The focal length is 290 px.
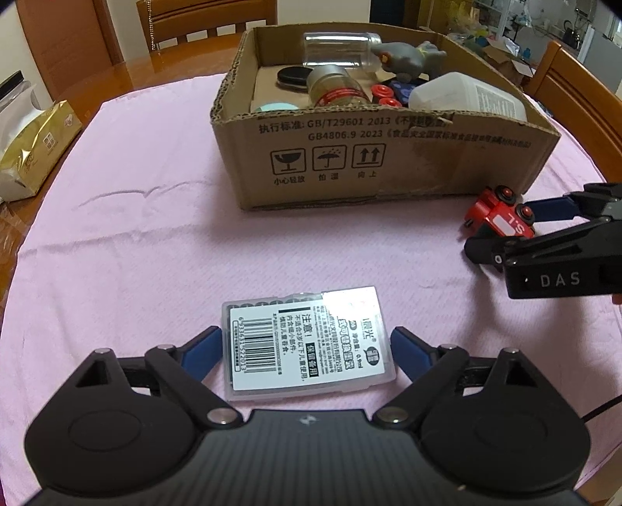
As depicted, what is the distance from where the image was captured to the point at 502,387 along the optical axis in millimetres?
60

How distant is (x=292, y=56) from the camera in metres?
0.297

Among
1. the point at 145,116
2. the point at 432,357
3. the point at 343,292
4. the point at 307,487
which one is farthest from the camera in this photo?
the point at 145,116

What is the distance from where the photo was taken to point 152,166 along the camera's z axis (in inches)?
8.87

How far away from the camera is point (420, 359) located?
108 mm

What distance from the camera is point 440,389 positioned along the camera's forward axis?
6.8cm

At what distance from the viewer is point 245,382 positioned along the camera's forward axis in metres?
0.133

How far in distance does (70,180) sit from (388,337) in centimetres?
33.7

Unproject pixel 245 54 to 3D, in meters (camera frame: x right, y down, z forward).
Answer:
(-0.058, -0.193, 0.216)

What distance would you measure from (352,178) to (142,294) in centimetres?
15.5

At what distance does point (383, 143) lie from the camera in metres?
0.154

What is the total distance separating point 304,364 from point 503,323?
0.428 feet

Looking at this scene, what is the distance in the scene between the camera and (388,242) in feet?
0.604

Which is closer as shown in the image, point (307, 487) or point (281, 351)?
point (307, 487)

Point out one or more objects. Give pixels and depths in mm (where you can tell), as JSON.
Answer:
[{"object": "gold packet", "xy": [35, 148]}, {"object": "train", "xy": [501, 214], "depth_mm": 163}, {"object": "clear plastic case", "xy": [306, 343]}, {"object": "cardboard box", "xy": [388, 164], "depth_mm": 169}]

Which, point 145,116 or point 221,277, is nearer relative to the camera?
point 221,277

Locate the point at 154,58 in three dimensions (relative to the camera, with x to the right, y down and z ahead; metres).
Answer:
(-0.297, -0.395, 0.402)

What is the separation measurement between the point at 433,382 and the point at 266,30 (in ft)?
1.215
